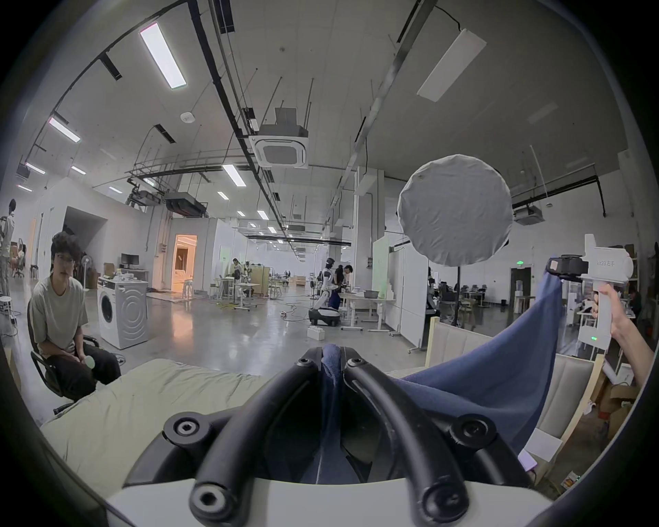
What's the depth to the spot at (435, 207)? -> 114.1 centimetres
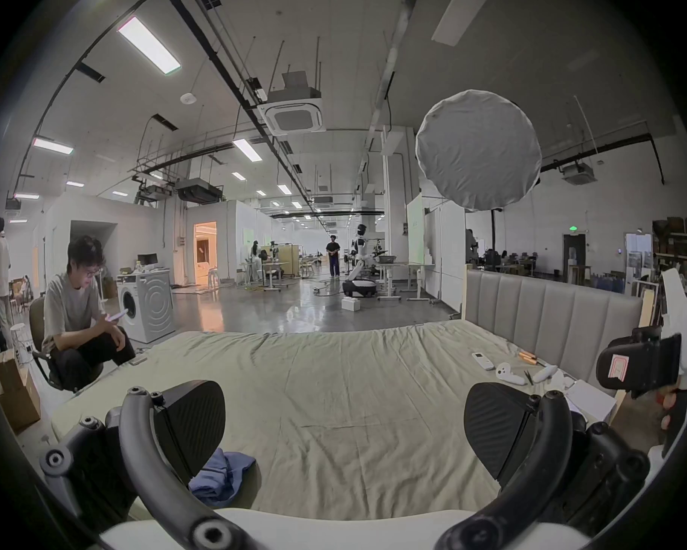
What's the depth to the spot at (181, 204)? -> 570.4 centimetres
